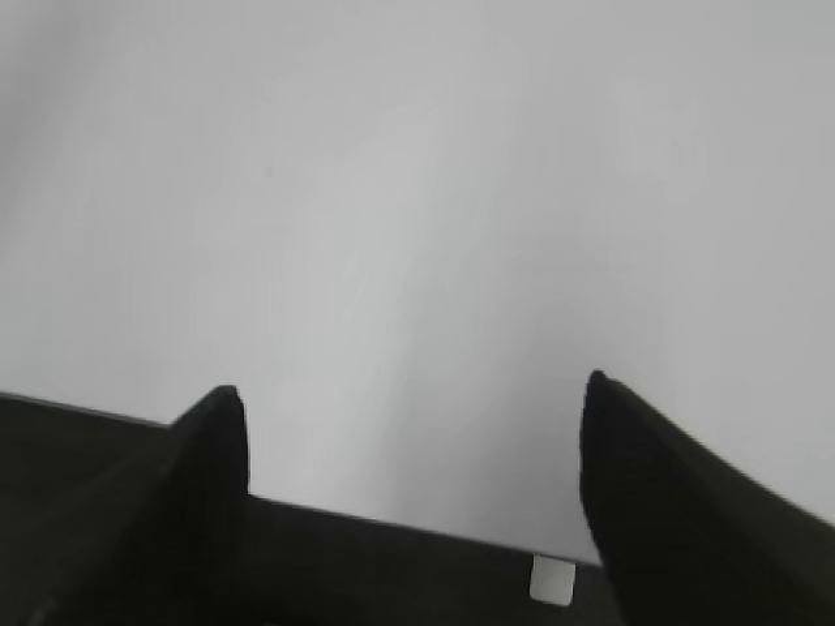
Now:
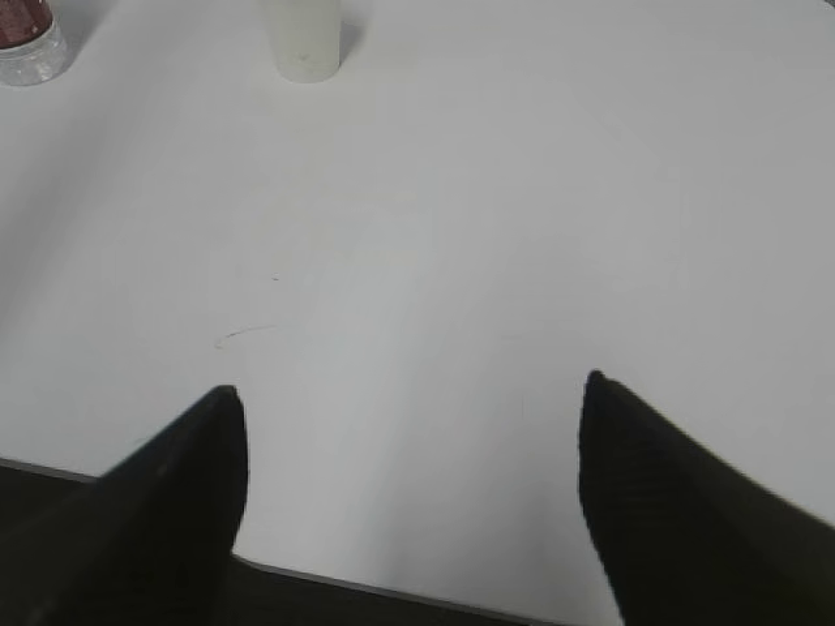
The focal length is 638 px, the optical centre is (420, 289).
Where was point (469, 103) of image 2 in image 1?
out of view
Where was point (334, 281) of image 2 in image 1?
[336, 203]
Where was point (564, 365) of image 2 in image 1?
[582, 297]
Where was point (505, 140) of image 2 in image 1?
[525, 36]
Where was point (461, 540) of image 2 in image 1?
[469, 480]
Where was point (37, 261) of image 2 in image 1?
[16, 182]
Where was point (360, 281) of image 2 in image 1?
[364, 203]
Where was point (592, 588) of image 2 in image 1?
hidden
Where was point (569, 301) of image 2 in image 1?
[590, 225]
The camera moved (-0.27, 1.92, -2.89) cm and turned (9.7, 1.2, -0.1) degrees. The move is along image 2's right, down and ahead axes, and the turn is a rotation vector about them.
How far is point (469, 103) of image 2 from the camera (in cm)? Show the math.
Match in image 1: out of view, so can't triangulate
Depth: about 51.9 cm
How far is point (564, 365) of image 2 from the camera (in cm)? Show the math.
Match in image 1: (582, 297)
Lens distortion: small
With the camera's turn undone = (582, 297) rotated by (-9.7, -1.2, 0.1) degrees = (570, 406)
Parallax in y = 406 - 365 = 41 px
Pixels from centre = 406 - 289 = 117 px
Depth = (focal length * move down - pixels from centre * move ahead) / parallax = (638 * 1.92 - 117 * (-2.89)) / 41 = (1224.96 - (-338.13)) / 41 = 1563.09 / 41 = 38.1 cm
